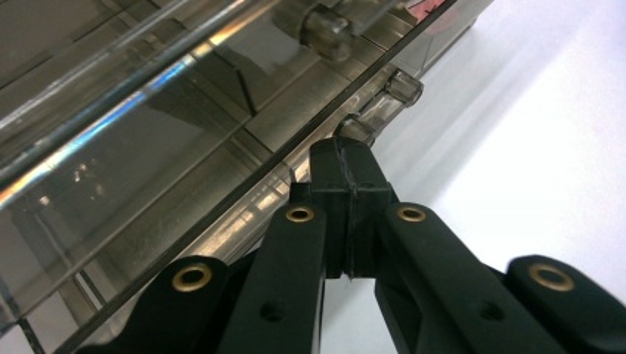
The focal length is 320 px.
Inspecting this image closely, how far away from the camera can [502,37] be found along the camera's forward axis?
0.19 m

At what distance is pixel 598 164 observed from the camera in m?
0.15

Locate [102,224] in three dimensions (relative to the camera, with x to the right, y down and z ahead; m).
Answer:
(-0.046, 0.011, 0.069)

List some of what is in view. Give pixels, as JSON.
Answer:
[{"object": "small clear latch", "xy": [384, 103]}]

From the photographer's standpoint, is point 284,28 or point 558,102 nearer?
point 284,28

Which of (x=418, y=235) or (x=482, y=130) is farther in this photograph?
(x=482, y=130)

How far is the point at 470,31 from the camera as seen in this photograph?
18.9 centimetres

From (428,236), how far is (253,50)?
0.06m

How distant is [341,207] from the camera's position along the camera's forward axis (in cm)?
8.5

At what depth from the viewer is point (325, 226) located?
0.07 metres

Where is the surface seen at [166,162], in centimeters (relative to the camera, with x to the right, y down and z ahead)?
(-3.3, -0.3, 7.2)

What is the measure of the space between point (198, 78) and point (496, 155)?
0.14 metres

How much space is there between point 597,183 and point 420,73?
9.6 cm

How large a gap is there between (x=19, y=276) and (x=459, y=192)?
0.499 feet

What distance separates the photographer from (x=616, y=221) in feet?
0.45

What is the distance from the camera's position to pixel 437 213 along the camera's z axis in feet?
0.47

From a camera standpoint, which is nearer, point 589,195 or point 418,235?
point 418,235

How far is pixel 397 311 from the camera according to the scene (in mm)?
74
